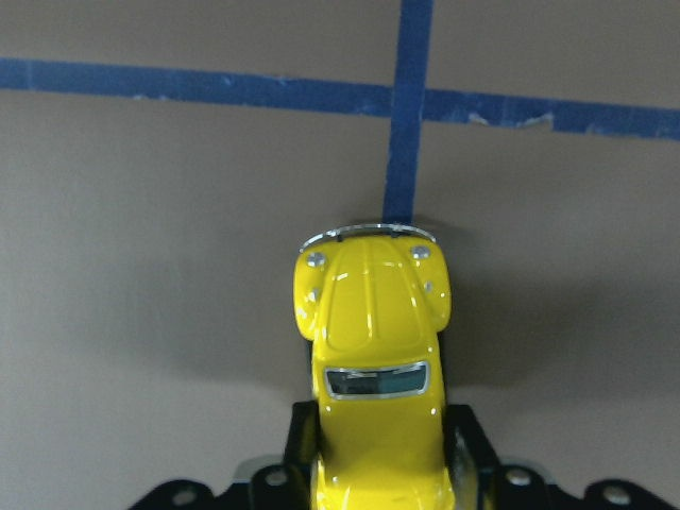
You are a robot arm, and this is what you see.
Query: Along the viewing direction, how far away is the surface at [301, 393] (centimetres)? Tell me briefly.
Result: Close to 17.3 centimeters.
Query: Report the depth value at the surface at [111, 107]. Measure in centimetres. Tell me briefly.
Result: Maybe 15.7 centimeters.
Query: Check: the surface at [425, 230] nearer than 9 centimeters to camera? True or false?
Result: false
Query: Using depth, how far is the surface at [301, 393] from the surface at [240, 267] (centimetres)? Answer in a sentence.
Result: That's roughly 5.0 centimeters.
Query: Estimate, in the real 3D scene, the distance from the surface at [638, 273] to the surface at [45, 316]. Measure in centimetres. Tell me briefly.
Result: Close to 20.3 centimeters.
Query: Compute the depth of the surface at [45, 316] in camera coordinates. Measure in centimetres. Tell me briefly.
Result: 16.9 centimeters from the camera.
